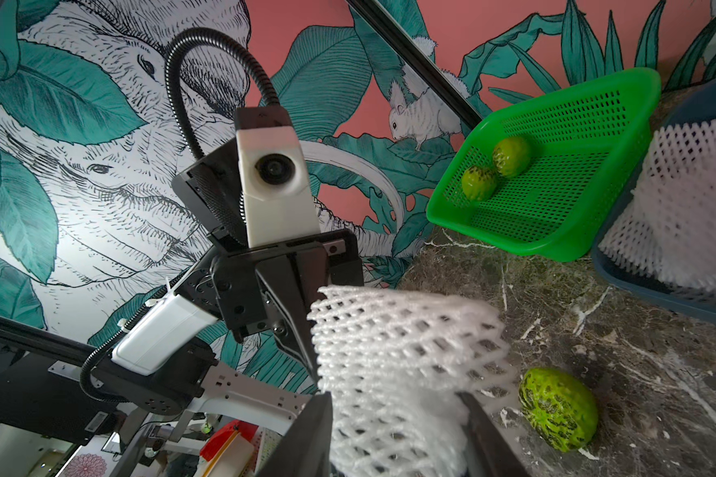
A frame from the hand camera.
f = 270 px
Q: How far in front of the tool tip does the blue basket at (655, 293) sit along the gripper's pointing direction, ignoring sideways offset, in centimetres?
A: 14.6
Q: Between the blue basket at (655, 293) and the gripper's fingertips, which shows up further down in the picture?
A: the gripper's fingertips
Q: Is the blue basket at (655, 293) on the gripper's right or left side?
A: right
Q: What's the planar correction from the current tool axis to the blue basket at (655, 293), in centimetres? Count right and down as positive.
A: (24.3, 5.6)
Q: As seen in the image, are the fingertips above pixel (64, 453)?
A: yes
